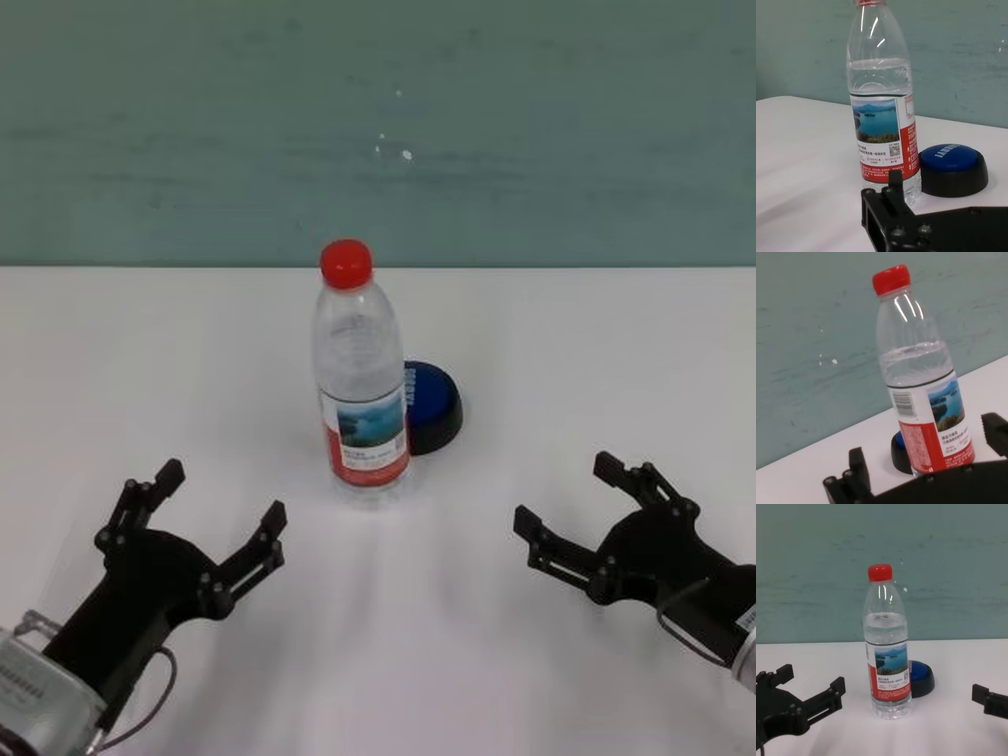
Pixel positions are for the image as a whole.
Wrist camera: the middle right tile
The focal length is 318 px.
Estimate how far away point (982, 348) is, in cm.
70.4
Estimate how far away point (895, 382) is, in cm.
29.1
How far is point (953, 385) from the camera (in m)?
0.287
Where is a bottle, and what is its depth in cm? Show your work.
Location: (919, 371)
Endpoints: (883, 377), (952, 360)
Apparent span = sqrt((952 - 883)^2 + (377 - 360)^2) = 71 px
Real span: about 6.4 cm
Distance = focal length * real span / apparent span = 318 * 6.4 / 71 = 28.7 cm
